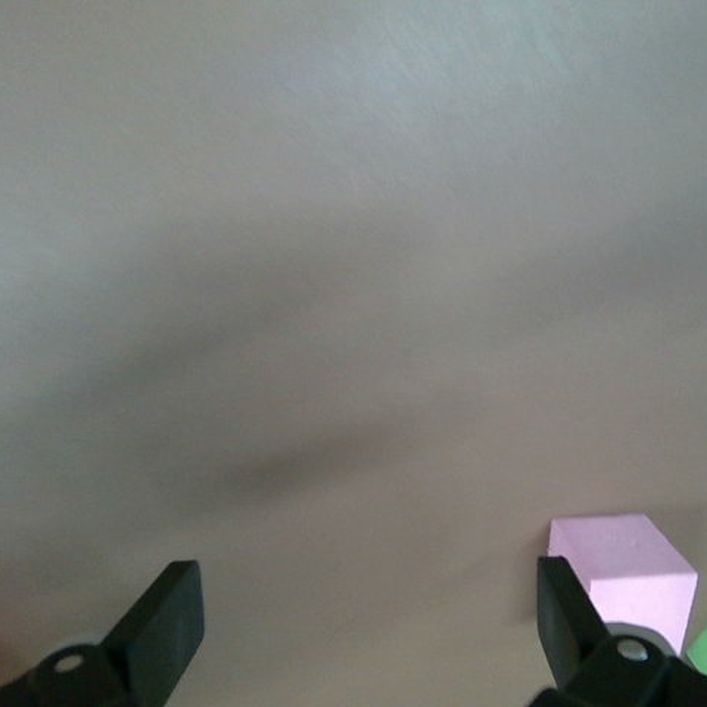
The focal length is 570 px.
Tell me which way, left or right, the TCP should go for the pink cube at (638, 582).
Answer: right
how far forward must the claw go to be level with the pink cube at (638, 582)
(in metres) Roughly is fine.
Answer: 0.13
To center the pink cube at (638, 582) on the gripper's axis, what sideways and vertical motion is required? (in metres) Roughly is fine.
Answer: 0.14 right; 0.08 down
